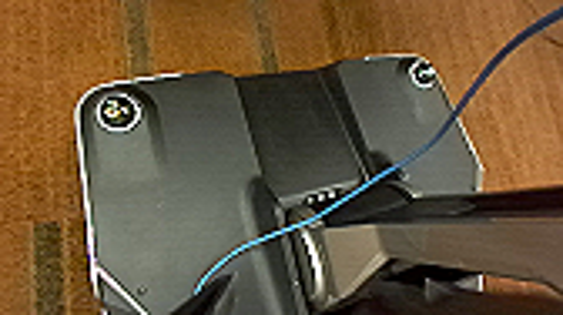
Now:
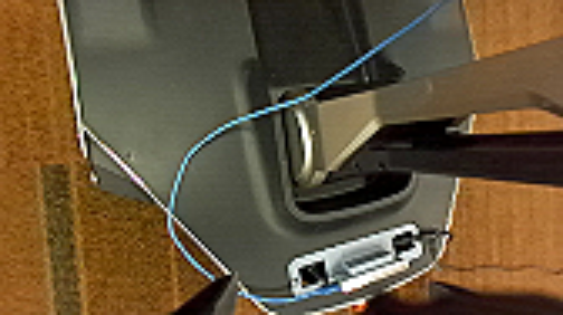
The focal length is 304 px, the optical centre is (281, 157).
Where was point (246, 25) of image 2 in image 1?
[248, 146]
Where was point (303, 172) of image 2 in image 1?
[316, 294]
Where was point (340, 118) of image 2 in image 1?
[347, 246]
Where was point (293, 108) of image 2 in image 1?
[298, 231]
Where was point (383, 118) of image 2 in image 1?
[389, 253]
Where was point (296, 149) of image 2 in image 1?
[307, 269]
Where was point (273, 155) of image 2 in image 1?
[285, 272]
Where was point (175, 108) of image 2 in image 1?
[186, 236]
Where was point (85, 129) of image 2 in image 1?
[98, 270]
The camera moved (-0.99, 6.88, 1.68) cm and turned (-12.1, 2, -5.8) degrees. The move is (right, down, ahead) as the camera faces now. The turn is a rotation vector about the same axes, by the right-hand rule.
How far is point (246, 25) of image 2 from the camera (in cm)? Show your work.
In image 1: (248, 146)
Lens distortion: small
Corrected for the turn = (248, 146) rotated by (12.1, -2, 5.8) degrees = (241, 76)
Disparity in y = 76 − 25 = 51 px
Pixels from centre = 76 − 157 = -81 px
Depth = (focal length × move down − pixels from centre × move ahead) / disparity = (304 × 6.88 − (-81) × 1.68) / 51 = (2091.52 − (-136.08)) / 51 = 2227.6 / 51 = 43.7 cm
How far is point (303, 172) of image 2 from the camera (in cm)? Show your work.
In image 1: (316, 294)
Lens distortion: small
Corrected for the turn = (316, 294) rotated by (12.1, -2, 5.8) degrees = (293, 224)
Disparity in y = 224 − 172 = 52 px
Pixels from centre = 224 − 157 = 67 px
Depth = (focal length × move down − pixels from centre × move ahead) / disparity = (304 × 6.88 − 67 × 1.68) / 52 = (2091.52 − 112.56) / 52 = 1978.96 / 52 = 38.1 cm
